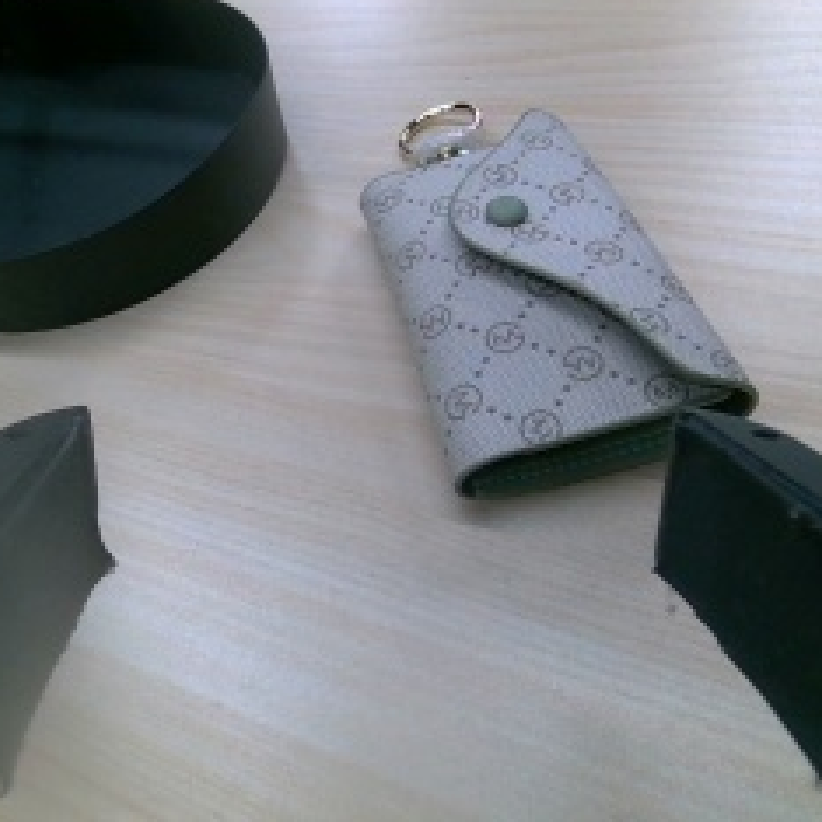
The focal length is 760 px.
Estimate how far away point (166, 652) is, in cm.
16.6
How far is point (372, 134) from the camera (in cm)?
26.6
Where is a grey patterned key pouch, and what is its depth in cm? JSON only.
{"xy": [571, 348], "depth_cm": 16.8}
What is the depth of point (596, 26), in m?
0.279
